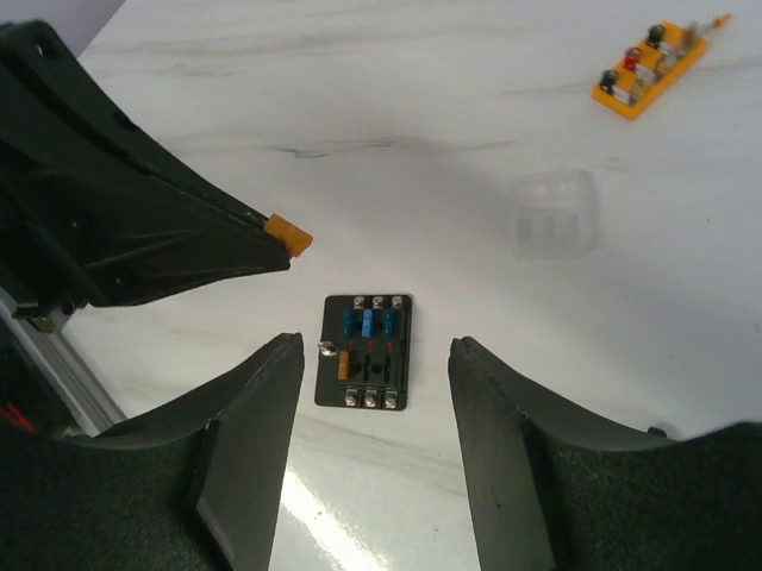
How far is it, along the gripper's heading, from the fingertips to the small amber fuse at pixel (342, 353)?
0.093 metres.
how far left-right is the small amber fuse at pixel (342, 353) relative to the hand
0.024 metres left.
